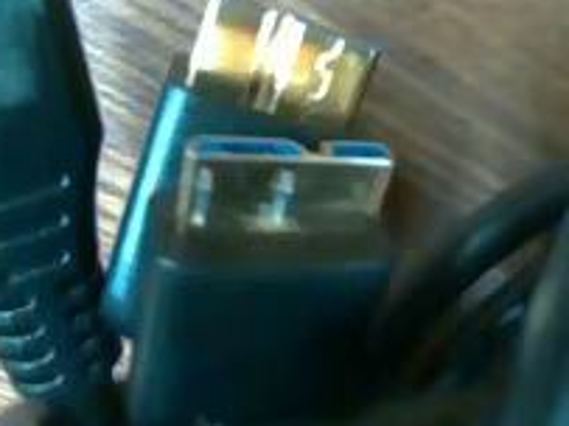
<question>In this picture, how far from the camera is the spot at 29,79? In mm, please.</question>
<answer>About 66mm.</answer>
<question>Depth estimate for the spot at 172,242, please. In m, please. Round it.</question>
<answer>Somewhere near 0.07m.</answer>
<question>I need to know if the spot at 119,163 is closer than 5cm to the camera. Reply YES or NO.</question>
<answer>NO</answer>
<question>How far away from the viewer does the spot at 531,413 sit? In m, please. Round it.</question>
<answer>The spot at 531,413 sits about 0.07m away.</answer>
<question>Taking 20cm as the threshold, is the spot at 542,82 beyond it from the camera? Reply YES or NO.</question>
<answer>NO</answer>
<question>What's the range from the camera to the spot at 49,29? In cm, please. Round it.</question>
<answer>Close to 6cm.</answer>
